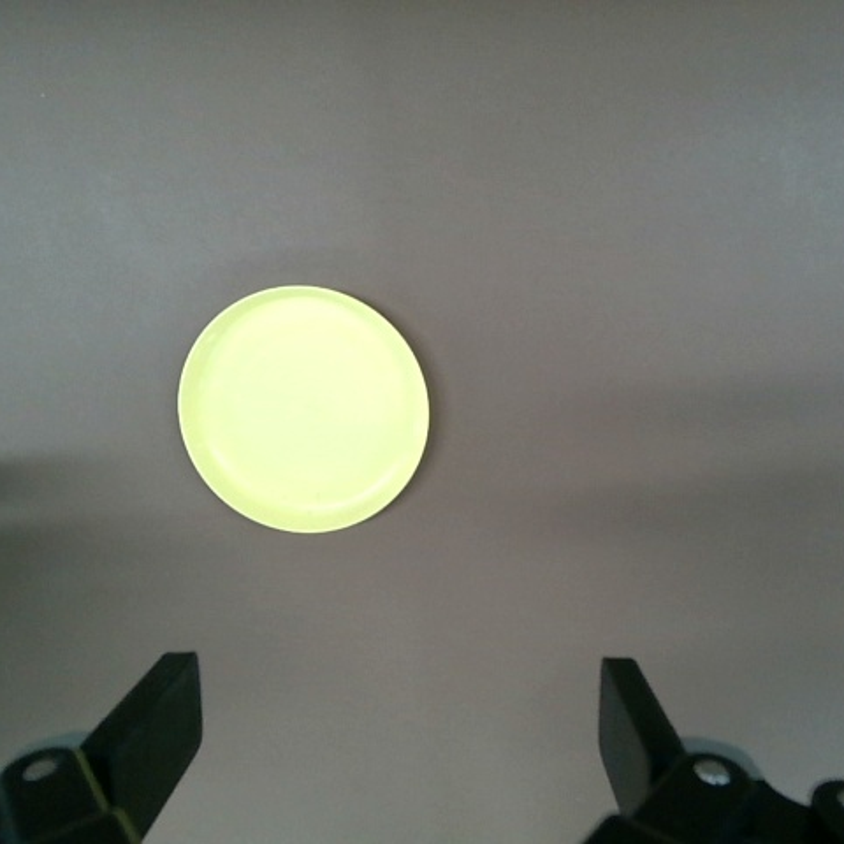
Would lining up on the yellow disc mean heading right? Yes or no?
No.
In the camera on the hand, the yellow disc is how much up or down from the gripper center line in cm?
Up 4.6 cm.
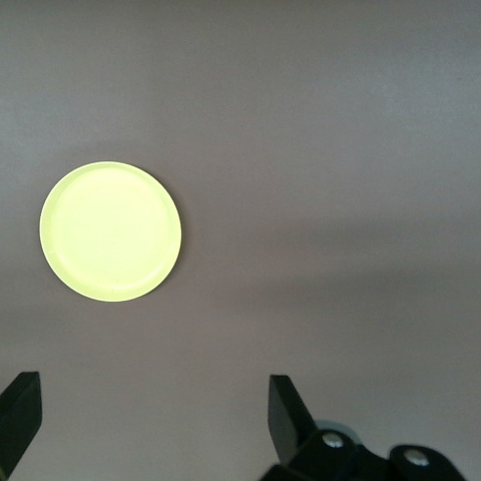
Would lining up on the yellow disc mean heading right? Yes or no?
No.
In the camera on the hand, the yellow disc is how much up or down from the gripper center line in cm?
Up 4.6 cm.
